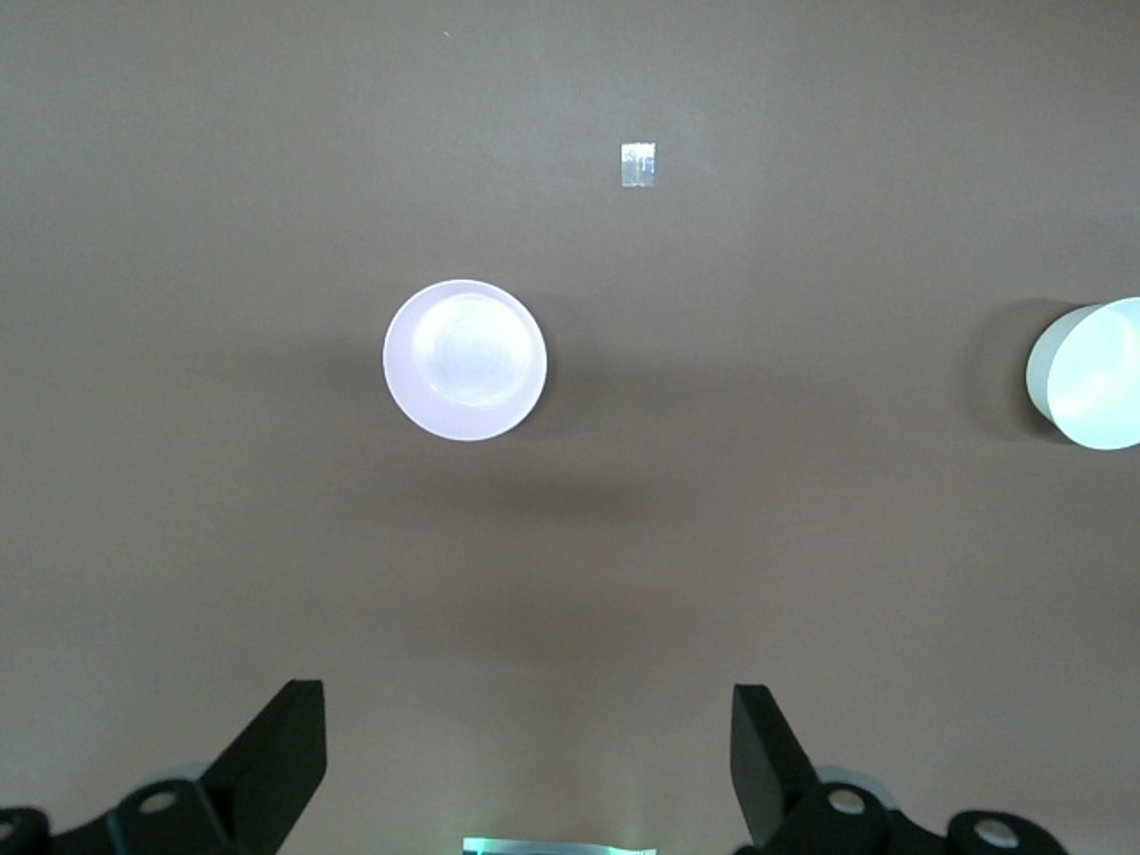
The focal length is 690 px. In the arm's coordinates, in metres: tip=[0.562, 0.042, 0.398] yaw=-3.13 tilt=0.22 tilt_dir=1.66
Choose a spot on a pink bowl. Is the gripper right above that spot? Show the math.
Pink bowl: at (465, 357)
Spot straight below the gripper: (552, 356)
Gap right in the picture ≈ -0.069 m
Gap up in the picture ≈ 0.002 m
Picture right, in the arm's axes = (cos(yaw), sin(yaw)) = (cos(-3.13), sin(-3.13)) = (-1.000, -0.012)
Picture up, in the arm's axes = (-sin(yaw), cos(yaw)) = (0.012, -1.000)
Move = gap right * picture right + gap up * picture up = -0.069 * (-1.000, -0.012) + 0.002 * (0.012, -1.000) = (0.069, -0.001) m
New position = tip + move = (0.562, 0.042) + (0.069, -0.001) = (0.631, 0.041) m
Length of the move = sqrt(0.069^2 + (-0.001)^2) = 0.069 m
Lined up (within 0.02 m)? 0.069 >= 0.02, so no
